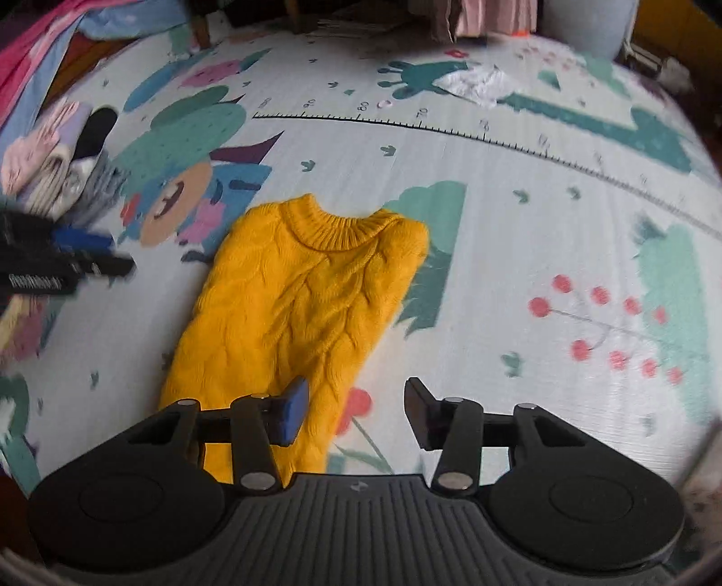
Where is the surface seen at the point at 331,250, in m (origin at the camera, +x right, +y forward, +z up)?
(-0.025, 0.306, 0.049)

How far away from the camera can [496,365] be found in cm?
27.7

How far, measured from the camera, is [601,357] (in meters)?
0.26

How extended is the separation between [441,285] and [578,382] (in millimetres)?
165

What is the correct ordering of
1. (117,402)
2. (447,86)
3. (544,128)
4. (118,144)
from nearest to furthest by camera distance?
1. (117,402)
2. (544,128)
3. (447,86)
4. (118,144)

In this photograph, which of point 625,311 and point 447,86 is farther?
point 447,86

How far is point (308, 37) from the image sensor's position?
0.65 m

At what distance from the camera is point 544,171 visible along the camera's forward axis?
1.219ft

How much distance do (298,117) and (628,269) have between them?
0.52m

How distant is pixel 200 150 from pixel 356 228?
0.35 meters

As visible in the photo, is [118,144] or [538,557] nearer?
[538,557]

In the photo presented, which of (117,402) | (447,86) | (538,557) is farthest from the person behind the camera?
(447,86)

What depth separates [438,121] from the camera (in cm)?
43.0

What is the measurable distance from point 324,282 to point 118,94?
875mm

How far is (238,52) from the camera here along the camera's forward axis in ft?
2.23

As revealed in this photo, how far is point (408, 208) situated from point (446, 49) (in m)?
0.50

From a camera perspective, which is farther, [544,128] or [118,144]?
[118,144]

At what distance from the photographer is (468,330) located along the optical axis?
0.29 meters

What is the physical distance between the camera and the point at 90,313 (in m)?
0.36

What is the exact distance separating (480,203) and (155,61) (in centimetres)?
99.5

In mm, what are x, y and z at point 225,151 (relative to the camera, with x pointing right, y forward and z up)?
(-208, 456, 238)

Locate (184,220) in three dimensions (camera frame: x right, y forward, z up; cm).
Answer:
(-23.5, 40.1, 11.2)

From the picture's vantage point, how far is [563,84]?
0.48 m
